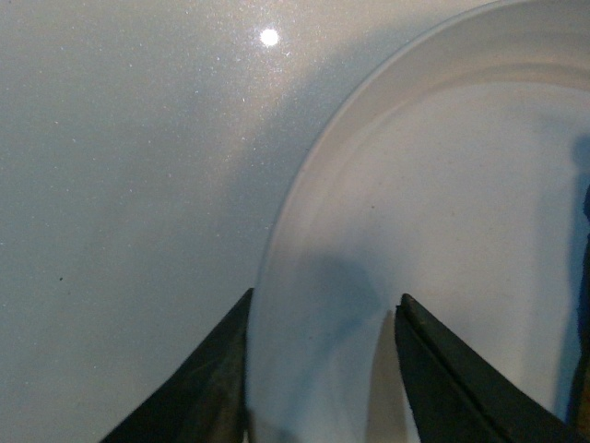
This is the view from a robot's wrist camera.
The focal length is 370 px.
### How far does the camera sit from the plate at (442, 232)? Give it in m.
I'd estimate 0.106 m.

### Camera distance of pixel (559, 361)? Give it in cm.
Roughly 11.1 cm.

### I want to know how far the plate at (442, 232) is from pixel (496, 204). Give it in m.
approx 0.019 m

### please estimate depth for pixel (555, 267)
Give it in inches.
Approximately 4.3 in.

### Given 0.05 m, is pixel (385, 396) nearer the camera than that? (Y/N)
N

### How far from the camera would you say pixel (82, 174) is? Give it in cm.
I'd say 10.6 cm.

